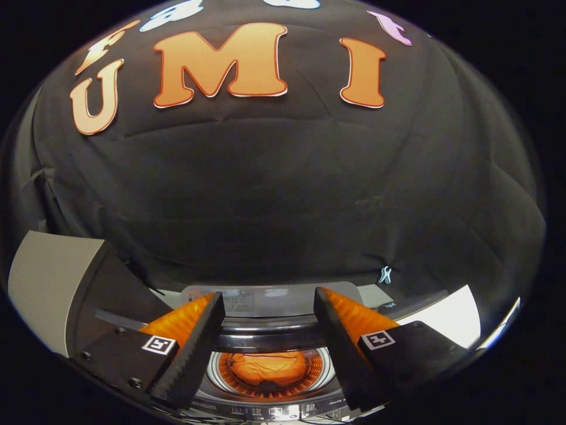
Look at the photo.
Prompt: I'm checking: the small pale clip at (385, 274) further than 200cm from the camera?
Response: Nope

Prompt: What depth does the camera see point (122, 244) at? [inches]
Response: 26.1in

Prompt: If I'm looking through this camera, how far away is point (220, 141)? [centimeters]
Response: 47.8cm

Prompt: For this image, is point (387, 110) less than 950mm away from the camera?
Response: Yep

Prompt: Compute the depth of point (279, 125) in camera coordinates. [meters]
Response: 0.479m

